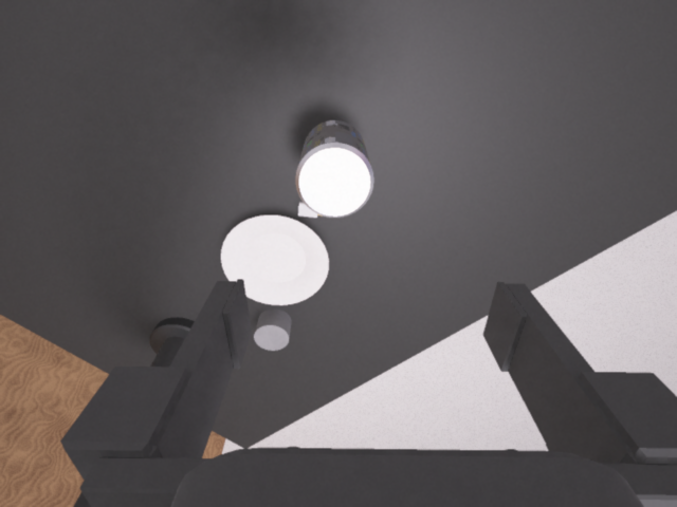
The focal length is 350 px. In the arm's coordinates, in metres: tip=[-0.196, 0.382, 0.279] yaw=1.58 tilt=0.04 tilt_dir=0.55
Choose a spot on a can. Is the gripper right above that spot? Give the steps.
Can: pixel (334, 170)
Going straight down, the gripper lands at: (344, 120)
Offset right in the image ≈ -0.011 m
Offset up in the image ≈ -0.023 m
Image right, in the arm's axes = (cos(yaw), sin(yaw)) = (cos(1.58), sin(1.58)) = (-0.009, 1.000)
Image up, in the arm's axes = (-sin(yaw), cos(yaw)) = (-1.000, -0.009)
Move = offset right × image right + offset up × image up = -0.011 × (-0.009, 1.000) + (-0.023) × (-1.000, -0.009) = (0.023, -0.011) m
Goal = tip + move = (-0.196, 0.382) + (0.023, -0.011) = (-0.173, 0.371) m
Distance to move = √(0.023² + (-0.011)²) = 0.025 m
Lined up (within 0.02 m)? 0.025 ≥ 0.02, so no
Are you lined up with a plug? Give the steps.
Plug: pixel (305, 211)
Going straight down, the gripper lands at: (344, 120)
Offset right in the image ≈ -0.050 m
Offset up in the image ≈ -0.111 m
Image right, in the arm's axes = (cos(yaw), sin(yaw)) = (cos(1.58), sin(1.58)) = (-0.009, 1.000)
Image up, in the arm's axes = (-sin(yaw), cos(yaw)) = (-1.000, -0.009)
Move = offset right × image right + offset up × image up = -0.050 × (-0.009, 1.000) + (-0.111) × (-1.000, -0.009) = (0.111, -0.049) m
Goal = tip + move = (-0.196, 0.382) + (0.111, -0.049) = (-0.085, 0.333) m
Distance to move = √(0.111² + (-0.049)²) = 0.121 m
Lined up (within 0.02 m)? 0.121 ≥ 0.02, so no
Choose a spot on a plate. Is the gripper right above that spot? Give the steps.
Plate: pixel (275, 259)
Going straight down, the gripper lands at: (344, 120)
Offset right in the image ≈ -0.096 m
Offset up in the image ≈ -0.186 m
Image right, in the arm's axes = (cos(yaw), sin(yaw)) = (cos(1.58), sin(1.58)) = (-0.009, 1.000)
Image up, in the arm's axes = (-sin(yaw), cos(yaw)) = (-1.000, -0.009)
Move = offset right × image right + offset up × image up = -0.096 × (-0.009, 1.000) + (-0.186) × (-1.000, -0.009) = (0.187, -0.094) m
Goal = tip + move = (-0.196, 0.382) + (0.187, -0.094) = (-0.009, 0.288) m
Distance to move = √(0.187² + (-0.094)²) = 0.209 m
Lined up (within 0.02 m)? 0.209 ≥ 0.02, so no
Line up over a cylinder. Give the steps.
Cylinder: pixel (273, 330)
Going straight down, the gripper lands at: (344, 120)
Offset right in the image ≈ -0.104 m
Offset up in the image ≈ -0.290 m
Image right, in the arm's axes = (cos(yaw), sin(yaw)) = (cos(1.58), sin(1.58)) = (-0.009, 1.000)
Image up, in the arm's axes = (-sin(yaw), cos(yaw)) = (-1.000, -0.009)
Move = offset right × image right + offset up × image up = -0.104 × (-0.009, 1.000) + (-0.290) × (-1.000, -0.009) = (0.291, -0.101) m
Goal = tip + move = (-0.196, 0.382) + (0.291, -0.101) = (0.095, 0.281) m
Distance to move = √(0.291² + (-0.101)²) = 0.308 m
Lined up before the move (within 0.02 m)? 0.308 ≥ 0.02, so no
